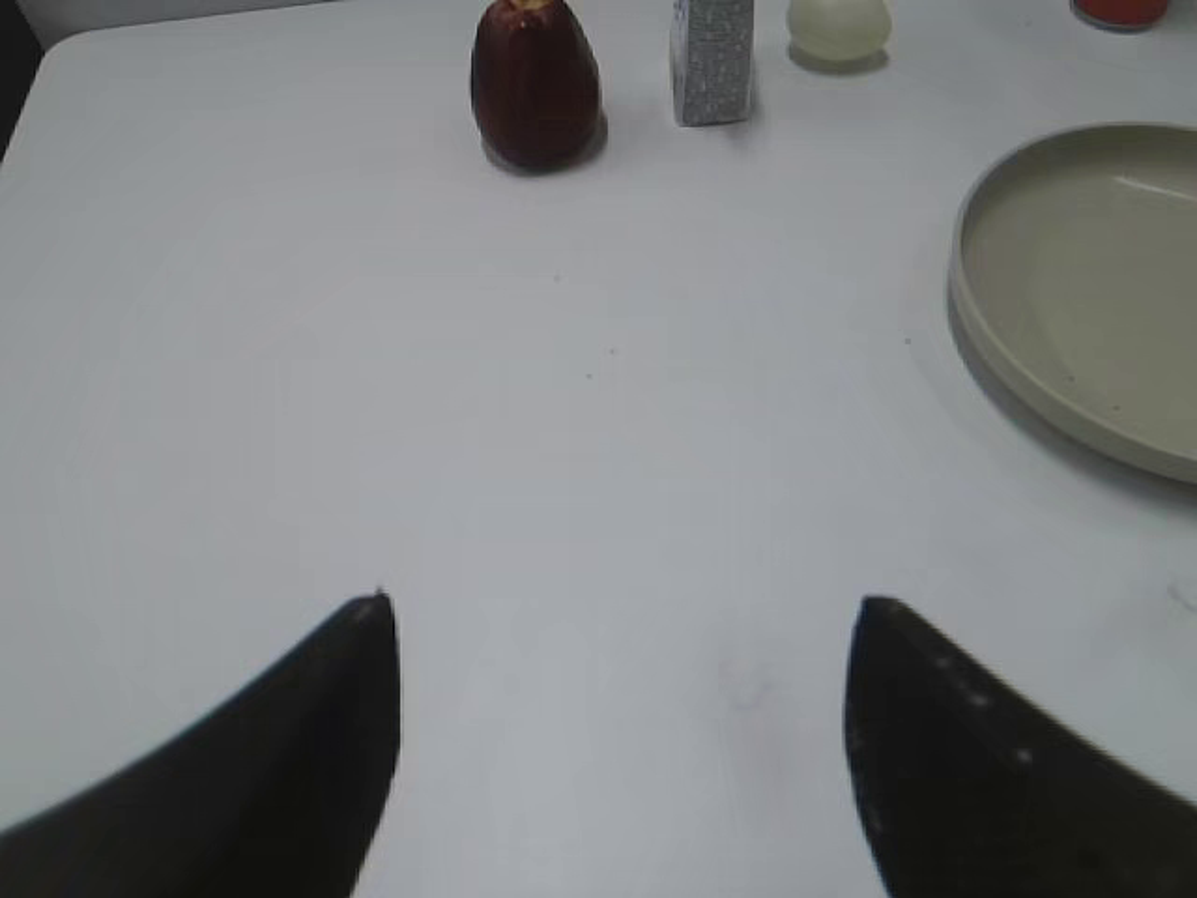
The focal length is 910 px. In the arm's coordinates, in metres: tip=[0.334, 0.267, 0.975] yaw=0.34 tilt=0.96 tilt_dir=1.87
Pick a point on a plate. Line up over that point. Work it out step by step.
Plate: at (1074, 244)
Where the gripper would land: (566, 888)
Gap right in the image ≈ 0.224 m
Gap up in the image ≈ 0.272 m
Image right, in the arm's axes = (cos(yaw), sin(yaw)) = (cos(0.34), sin(0.34)) = (0.943, 0.333)
Image up, in the arm's axes = (-sin(yaw), cos(yaw)) = (-0.333, 0.943)
Move = gap right · image right + gap up · image up = 0.224 · (0.943, 0.333) + 0.272 · (-0.333, 0.943) = (0.121, 0.331) m
Target = tip + move = (0.334, 0.267) + (0.121, 0.331) = (0.455, 0.598) m
Length of the move = √(0.121² + 0.331²) = 0.352 m
Lined up before moving (within 0.02 m)? 0.352 ≥ 0.02, so no
